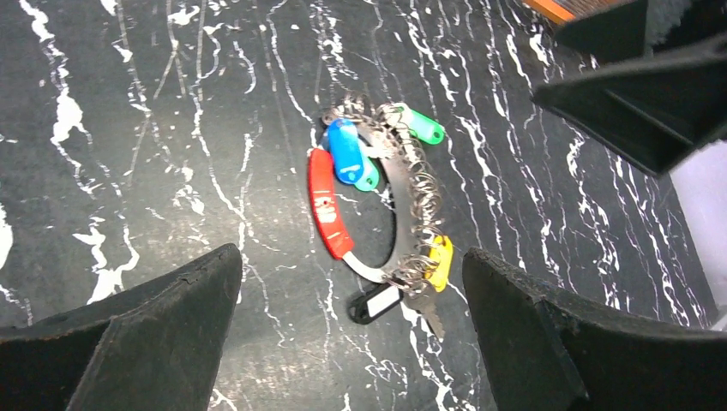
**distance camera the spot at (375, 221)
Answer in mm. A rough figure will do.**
Estimated at 287 millimeters.

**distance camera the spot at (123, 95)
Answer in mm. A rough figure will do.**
Estimated at 221 millimeters.

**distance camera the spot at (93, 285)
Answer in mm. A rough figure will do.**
Estimated at 195 millimeters.

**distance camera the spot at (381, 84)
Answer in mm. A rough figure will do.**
Estimated at 320 millimeters.

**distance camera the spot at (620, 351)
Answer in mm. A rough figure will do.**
Estimated at 61 millimeters.

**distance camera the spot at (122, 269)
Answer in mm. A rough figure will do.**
Estimated at 203 millimeters.

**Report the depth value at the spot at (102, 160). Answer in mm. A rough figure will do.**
Close to 209 millimeters.

